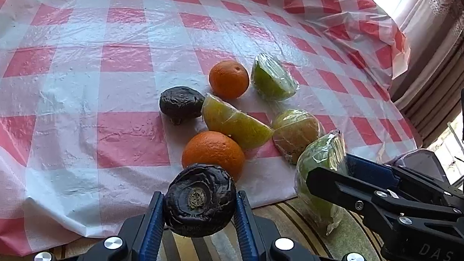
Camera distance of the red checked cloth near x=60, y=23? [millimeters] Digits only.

255

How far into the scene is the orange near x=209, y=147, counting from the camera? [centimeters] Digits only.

15.2

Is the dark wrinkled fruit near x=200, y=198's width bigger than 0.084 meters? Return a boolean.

false

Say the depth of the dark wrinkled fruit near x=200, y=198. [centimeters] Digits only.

11.3

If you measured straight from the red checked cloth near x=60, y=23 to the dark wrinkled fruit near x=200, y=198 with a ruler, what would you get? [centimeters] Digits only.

30.1

